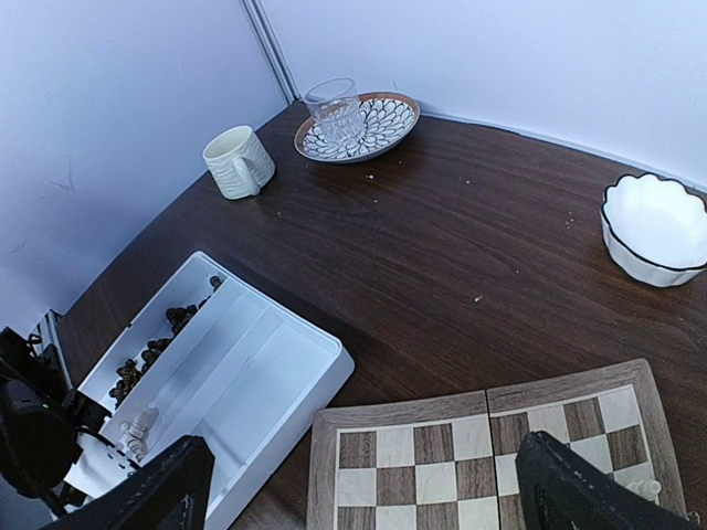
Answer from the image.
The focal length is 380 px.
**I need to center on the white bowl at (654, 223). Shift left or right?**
right

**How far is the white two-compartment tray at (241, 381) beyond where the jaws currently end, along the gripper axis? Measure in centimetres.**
22.0

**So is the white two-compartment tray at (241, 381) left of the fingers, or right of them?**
left

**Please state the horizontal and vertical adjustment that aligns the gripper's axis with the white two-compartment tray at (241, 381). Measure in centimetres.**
left: 12.4, down: 17.1

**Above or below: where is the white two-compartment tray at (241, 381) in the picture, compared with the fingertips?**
above

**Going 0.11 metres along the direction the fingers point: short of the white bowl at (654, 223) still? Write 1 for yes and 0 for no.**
1

